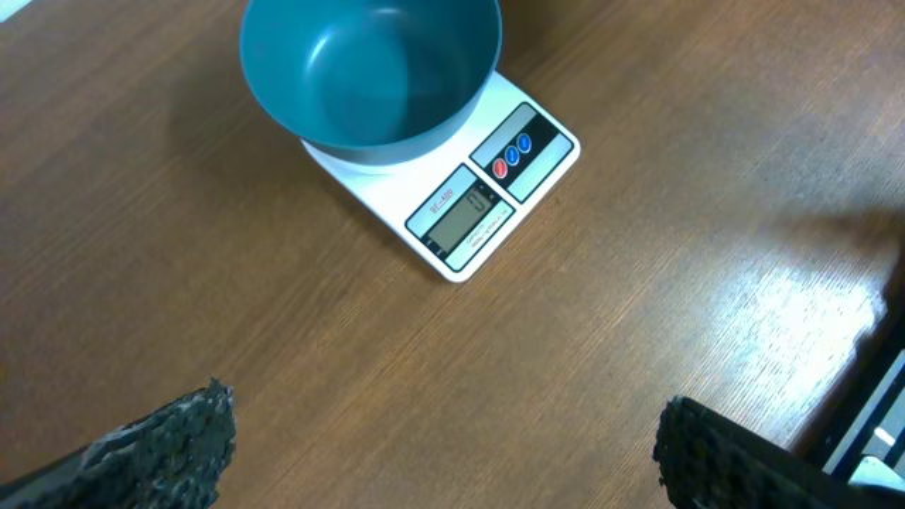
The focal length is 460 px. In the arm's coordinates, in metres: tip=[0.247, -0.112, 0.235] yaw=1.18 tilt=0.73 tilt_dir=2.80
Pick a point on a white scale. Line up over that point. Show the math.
White scale: at (454, 197)
Spot straight below the gripper: (465, 394)
Offset right in the picture ≈ -0.009 m
Offset up in the picture ≈ 0.145 m
Picture right, in the arm's axes = (cos(yaw), sin(yaw)) = (cos(1.18), sin(1.18)) = (0.381, 0.925)
Picture up, in the arm's axes = (-sin(yaw), cos(yaw)) = (-0.925, 0.381)
Move = offset right × picture right + offset up × picture up = -0.009 × (0.381, 0.925) + 0.145 × (-0.925, 0.381) = (-0.138, 0.047) m
Goal = tip + move = (0.247, -0.112) + (-0.138, 0.047) = (0.109, -0.065) m
Distance to move = √((-0.138)² + 0.047²) = 0.146 m
Lined up before moving (within 0.02 m)? 0.146 ≥ 0.02, so no
